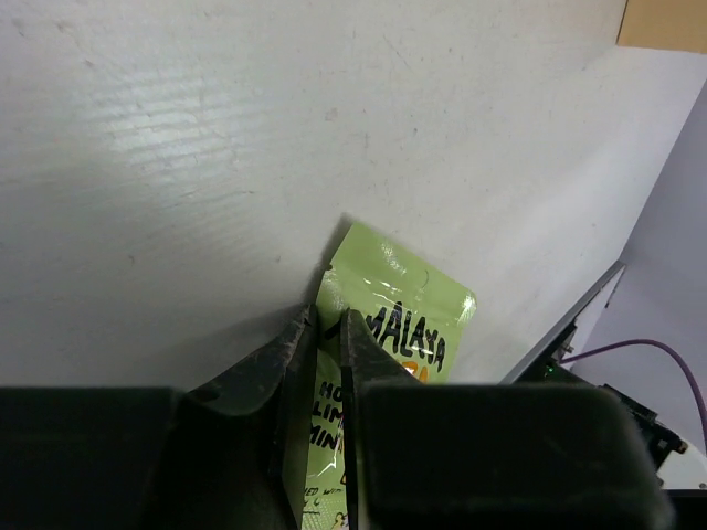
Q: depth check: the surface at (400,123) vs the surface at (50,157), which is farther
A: the surface at (400,123)
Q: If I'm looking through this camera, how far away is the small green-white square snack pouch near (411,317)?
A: 6.8 inches
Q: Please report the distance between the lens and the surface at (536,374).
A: 20.6 inches
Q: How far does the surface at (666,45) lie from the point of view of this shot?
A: 9.1 inches
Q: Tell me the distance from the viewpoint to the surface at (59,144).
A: 3.0 inches
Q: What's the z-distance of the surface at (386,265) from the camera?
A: 6.2 inches
